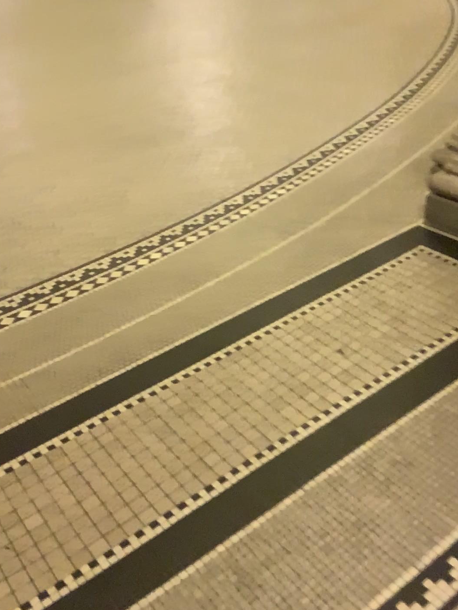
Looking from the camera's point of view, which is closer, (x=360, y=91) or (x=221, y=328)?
(x=221, y=328)

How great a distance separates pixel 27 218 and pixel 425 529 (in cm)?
234

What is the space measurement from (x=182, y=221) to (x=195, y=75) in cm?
238

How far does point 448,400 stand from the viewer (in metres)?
1.87

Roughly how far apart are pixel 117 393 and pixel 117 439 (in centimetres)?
19

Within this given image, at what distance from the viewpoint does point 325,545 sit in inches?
60.0

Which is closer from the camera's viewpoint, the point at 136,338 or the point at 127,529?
the point at 127,529

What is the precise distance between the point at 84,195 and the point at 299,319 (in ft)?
5.06

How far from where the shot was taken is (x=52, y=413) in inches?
78.9

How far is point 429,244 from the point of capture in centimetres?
263

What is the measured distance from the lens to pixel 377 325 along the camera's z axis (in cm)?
221

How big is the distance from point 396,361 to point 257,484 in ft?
2.02

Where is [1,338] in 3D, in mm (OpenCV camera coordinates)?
(-778, 114, 2363)

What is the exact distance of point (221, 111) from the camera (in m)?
4.26

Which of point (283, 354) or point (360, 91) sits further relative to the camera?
point (360, 91)

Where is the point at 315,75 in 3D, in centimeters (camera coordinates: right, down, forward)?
(61, -160, 472)

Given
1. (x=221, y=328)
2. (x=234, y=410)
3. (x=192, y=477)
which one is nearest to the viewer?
(x=192, y=477)

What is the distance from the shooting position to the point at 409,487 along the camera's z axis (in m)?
1.64

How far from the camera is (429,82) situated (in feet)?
14.4

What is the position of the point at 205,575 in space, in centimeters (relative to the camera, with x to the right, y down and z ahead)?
(-5, 59, 150)

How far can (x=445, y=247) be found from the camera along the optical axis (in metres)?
2.60

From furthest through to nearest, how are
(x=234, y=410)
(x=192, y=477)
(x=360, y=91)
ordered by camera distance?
(x=360, y=91), (x=234, y=410), (x=192, y=477)

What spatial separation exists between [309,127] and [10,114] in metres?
2.07
